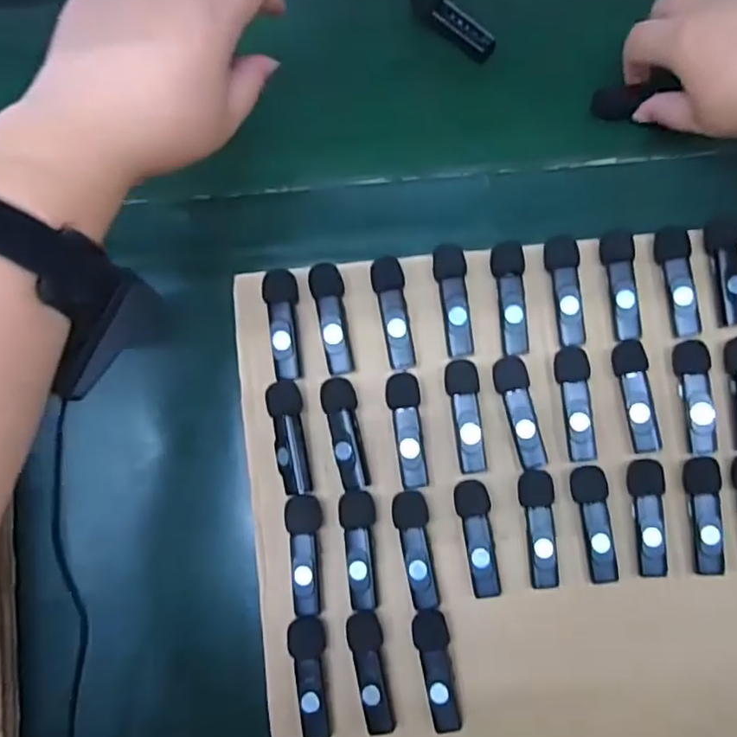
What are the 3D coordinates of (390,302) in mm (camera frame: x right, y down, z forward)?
(14, -37, 352)

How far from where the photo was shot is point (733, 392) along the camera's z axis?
0.324 m

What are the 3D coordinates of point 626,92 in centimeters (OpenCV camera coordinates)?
(17.2, -18.0, 40.2)

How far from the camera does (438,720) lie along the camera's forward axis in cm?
30.5

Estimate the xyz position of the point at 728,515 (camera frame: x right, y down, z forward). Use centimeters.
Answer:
(20.5, 8.3, 31.7)

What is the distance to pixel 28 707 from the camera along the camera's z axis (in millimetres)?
367

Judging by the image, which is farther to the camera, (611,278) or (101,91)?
(611,278)

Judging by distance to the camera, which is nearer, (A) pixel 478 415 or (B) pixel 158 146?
(B) pixel 158 146

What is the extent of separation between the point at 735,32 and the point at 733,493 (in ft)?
0.791

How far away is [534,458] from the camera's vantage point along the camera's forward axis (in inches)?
13.05

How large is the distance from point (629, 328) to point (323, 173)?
232 mm

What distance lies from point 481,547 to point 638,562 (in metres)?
0.089

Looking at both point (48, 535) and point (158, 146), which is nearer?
point (158, 146)

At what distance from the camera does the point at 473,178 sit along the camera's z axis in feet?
1.362

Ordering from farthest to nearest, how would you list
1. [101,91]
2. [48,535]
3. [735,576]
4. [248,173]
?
1. [248,173]
2. [48,535]
3. [735,576]
4. [101,91]

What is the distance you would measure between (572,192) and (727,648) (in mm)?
295

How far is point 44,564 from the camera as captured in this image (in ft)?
1.262

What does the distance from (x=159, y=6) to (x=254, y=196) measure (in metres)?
0.139

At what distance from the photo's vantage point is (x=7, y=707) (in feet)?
1.158

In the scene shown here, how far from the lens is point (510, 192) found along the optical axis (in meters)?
0.409

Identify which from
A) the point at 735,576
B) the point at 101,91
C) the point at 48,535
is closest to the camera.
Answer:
the point at 101,91

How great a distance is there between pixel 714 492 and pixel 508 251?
0.585 ft

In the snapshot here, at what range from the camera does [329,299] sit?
14.16 inches
